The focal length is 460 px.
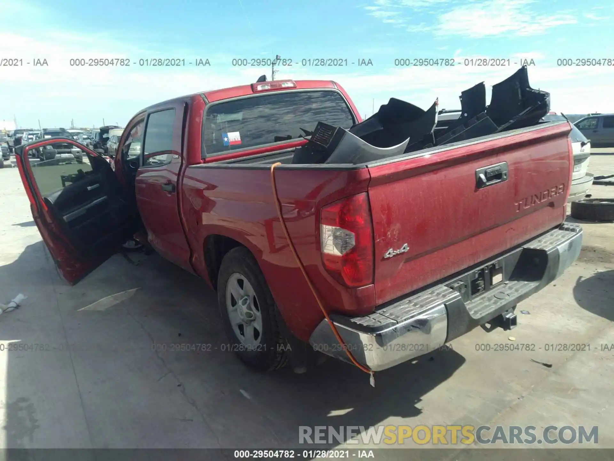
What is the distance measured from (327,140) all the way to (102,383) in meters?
2.41

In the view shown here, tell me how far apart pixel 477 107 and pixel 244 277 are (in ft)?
8.31

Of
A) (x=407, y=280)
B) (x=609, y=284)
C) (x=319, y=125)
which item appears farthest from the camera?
(x=609, y=284)

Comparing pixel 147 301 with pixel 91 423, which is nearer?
pixel 91 423

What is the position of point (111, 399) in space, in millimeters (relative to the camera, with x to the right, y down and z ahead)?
(-1350, 1166, 3166)

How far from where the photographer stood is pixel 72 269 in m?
4.65

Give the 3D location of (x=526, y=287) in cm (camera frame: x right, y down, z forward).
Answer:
(140, 36, 293)

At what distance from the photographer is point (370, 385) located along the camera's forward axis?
10.2ft

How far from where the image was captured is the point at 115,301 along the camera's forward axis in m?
4.98

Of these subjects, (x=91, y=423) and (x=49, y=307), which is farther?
(x=49, y=307)

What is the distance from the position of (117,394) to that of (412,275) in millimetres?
2236

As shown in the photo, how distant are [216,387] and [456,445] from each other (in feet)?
5.34

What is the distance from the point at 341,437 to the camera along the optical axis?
269 centimetres

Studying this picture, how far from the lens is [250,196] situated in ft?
9.19

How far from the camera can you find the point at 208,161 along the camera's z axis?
3738 millimetres

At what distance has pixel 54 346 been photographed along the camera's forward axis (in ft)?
13.1

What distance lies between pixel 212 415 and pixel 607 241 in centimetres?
523

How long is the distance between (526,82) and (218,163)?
2.44 m

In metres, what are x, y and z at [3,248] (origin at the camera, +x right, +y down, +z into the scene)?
(-4.83, 0.28, 7.29)

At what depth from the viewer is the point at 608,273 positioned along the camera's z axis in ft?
15.5

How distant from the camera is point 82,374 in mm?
3521

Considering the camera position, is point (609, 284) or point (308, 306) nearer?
point (308, 306)

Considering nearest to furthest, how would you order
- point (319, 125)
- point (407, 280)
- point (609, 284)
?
point (407, 280) → point (319, 125) → point (609, 284)
